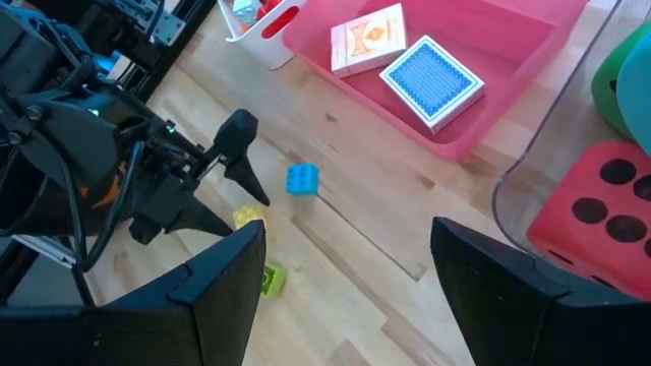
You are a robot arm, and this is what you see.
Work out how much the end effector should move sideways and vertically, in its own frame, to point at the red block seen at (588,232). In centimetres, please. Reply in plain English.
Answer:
To center the red block seen at (588,232) on the tool axis, the gripper moves 15 cm to the right and 4 cm down.
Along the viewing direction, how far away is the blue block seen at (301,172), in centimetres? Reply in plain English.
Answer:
Approximately 38 cm.
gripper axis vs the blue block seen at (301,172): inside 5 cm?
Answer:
no
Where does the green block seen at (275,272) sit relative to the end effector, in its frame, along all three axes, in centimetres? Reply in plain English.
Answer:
Roughly 7 cm to the left, 17 cm down and 21 cm forward.
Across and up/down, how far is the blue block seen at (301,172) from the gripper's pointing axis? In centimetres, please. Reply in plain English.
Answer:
The sideways and vertical offset from the gripper's axis to the blue block seen at (301,172) is 4 cm to the left and 7 cm down.
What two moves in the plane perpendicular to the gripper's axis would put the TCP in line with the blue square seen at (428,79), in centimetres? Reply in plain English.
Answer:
Approximately 10 cm to the right and 3 cm up.
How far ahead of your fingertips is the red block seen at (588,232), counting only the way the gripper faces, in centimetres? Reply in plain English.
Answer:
The red block seen at (588,232): 8 cm.
